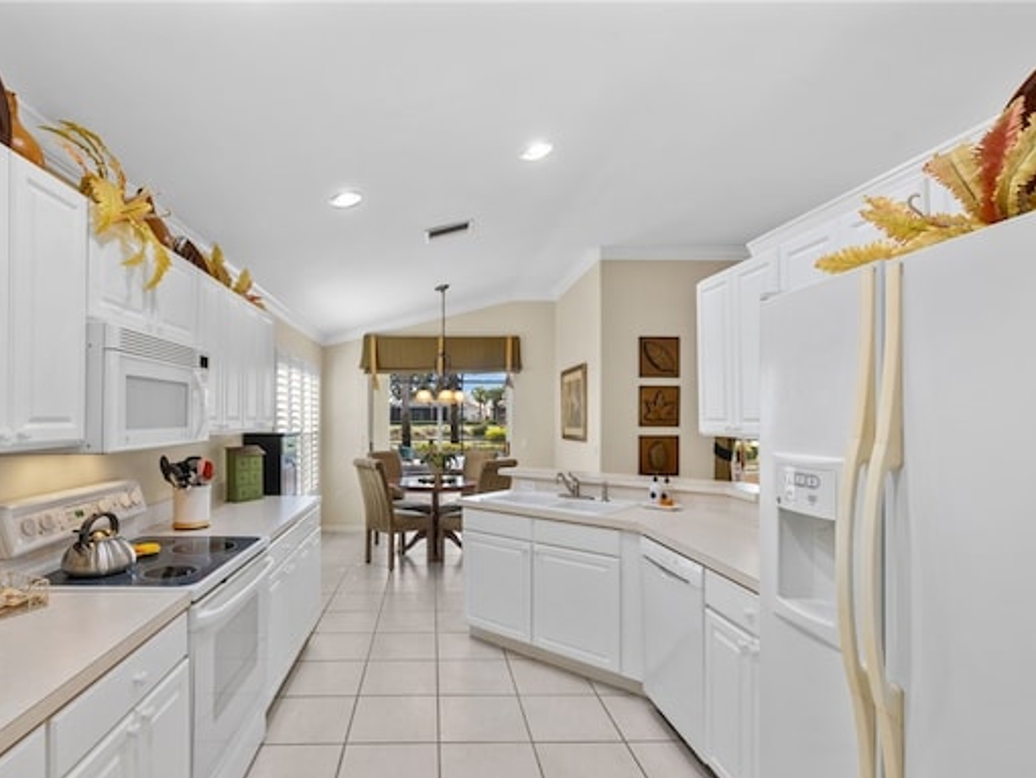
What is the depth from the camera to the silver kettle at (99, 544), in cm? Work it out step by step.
Opposite edges: (62, 556), (137, 556)
True size across the line of sight ≈ 25.1 cm
Apparent size = 137 - 62 = 75 px
Focal length ≈ 550 px
Distance from the camera = focal length × true size / apparent size = 550 × 25.1 / 75 = 184.1 cm
